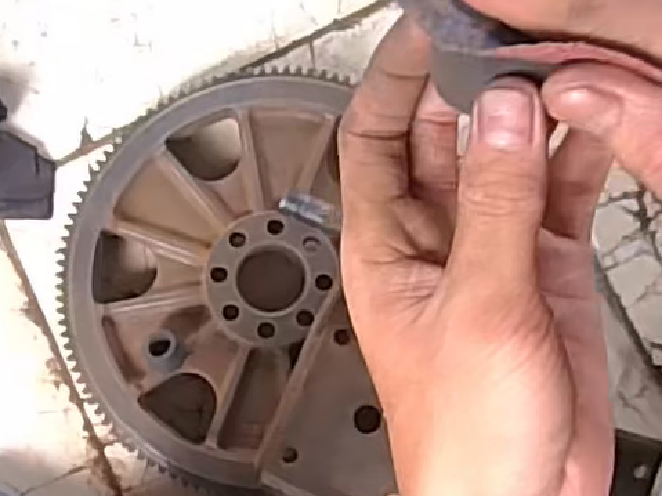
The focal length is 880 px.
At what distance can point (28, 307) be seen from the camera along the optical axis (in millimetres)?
687

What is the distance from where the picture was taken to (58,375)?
675 millimetres

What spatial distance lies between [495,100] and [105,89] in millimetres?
564

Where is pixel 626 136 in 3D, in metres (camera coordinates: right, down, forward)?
(0.060, -0.022, 0.195)

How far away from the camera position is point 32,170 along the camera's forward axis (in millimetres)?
708

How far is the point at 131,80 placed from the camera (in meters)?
0.723

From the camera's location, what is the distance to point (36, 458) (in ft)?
2.183

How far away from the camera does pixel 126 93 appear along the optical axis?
2.367ft

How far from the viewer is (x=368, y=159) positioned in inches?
9.87

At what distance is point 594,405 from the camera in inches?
9.81

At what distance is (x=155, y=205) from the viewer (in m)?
0.661

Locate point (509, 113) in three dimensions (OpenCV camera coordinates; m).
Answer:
(0.040, -0.030, 0.215)

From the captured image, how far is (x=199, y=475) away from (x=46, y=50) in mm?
377

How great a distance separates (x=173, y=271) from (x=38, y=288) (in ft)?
0.385

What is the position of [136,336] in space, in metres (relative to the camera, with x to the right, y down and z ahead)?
(-0.148, 0.067, 0.650)
